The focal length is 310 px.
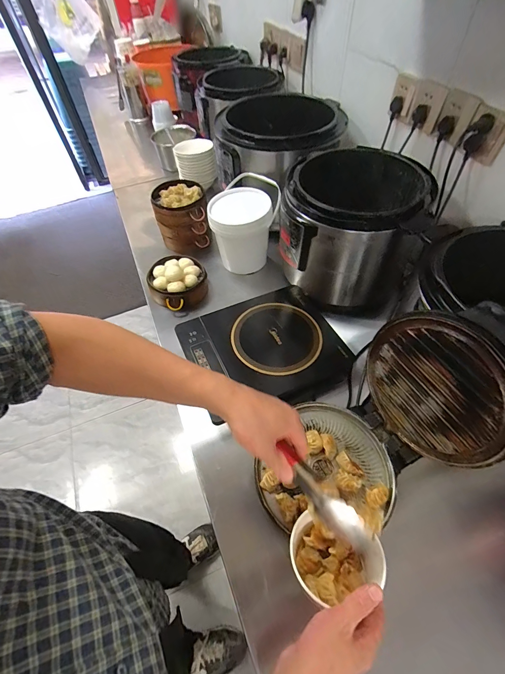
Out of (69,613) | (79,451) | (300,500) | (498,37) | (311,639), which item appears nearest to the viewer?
(69,613)

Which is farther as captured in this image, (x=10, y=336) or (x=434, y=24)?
(x=434, y=24)

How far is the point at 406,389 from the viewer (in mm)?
528

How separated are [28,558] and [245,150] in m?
0.990

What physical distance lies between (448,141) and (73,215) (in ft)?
8.209

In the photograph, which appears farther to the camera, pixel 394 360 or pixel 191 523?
pixel 191 523

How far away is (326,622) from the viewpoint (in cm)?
33.7

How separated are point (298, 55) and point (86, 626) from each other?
1710 millimetres

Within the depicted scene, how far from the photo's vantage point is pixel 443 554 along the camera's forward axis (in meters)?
0.686

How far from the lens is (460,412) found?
0.453 metres

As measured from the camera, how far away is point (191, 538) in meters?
1.171

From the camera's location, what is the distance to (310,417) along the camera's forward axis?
24.80 inches

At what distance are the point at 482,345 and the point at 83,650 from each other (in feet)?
1.738

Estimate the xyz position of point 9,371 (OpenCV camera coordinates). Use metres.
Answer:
(-0.223, 0.032, 0.283)

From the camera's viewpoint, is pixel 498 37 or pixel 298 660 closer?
pixel 298 660

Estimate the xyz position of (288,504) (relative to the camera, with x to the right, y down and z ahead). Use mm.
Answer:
(62, 284, 521)

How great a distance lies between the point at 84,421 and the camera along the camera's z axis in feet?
4.961

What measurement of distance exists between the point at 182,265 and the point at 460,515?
3.075 ft

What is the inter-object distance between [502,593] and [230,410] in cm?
70.6

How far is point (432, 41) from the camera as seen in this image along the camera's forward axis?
0.697 m

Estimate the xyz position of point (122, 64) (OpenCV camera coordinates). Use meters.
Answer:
(-0.708, -1.478, 1.670)

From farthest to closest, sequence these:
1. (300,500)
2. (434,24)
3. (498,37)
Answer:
1. (434,24)
2. (498,37)
3. (300,500)

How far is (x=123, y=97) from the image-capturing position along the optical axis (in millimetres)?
1770
